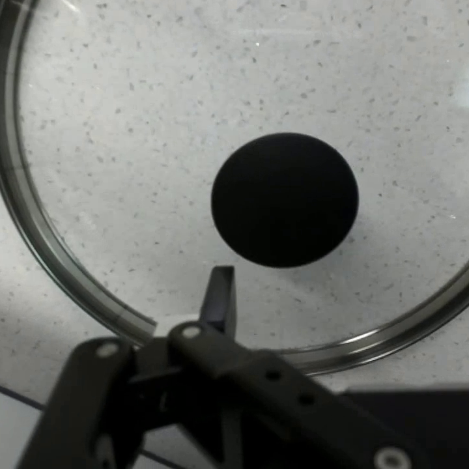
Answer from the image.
**Question:** The black knob at (285,193) needs to end up where the lid at (309,142) is; how far left/right, up/down and forward/back should it go by the camera's axes? I need it in mm.
**Answer:** right 8 mm, up 18 mm, back 8 mm

**Question:** Is the black knob thinner than 40 mm across? Answer yes or no.
**Answer:** no

